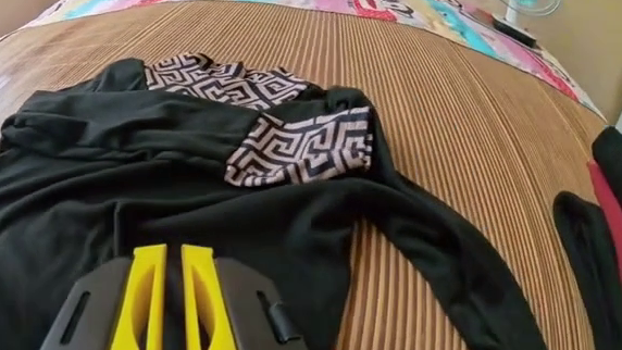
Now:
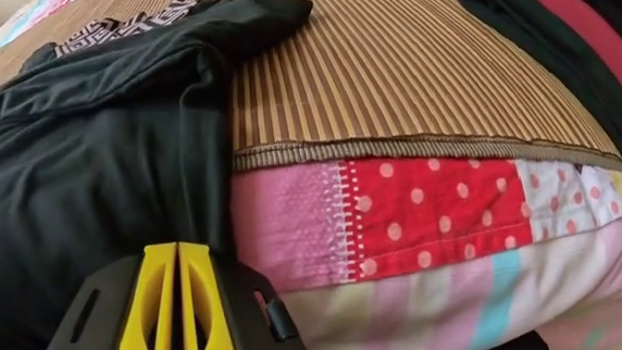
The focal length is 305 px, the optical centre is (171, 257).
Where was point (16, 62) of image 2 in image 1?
[96, 58]
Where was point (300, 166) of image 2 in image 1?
out of view
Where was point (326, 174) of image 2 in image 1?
out of view
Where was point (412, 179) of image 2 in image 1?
out of view
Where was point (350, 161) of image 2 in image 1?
out of view
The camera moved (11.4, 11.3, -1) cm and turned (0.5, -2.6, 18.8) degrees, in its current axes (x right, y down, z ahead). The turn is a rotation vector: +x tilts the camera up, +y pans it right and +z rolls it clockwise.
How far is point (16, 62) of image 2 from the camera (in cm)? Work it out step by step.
In image 1: (96, 58)
Lens distortion: too large to triangulate
Estimated depth: about 64.4 cm
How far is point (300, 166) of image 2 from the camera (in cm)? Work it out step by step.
In image 1: out of view, so can't triangulate
Estimated depth: about 17.6 cm
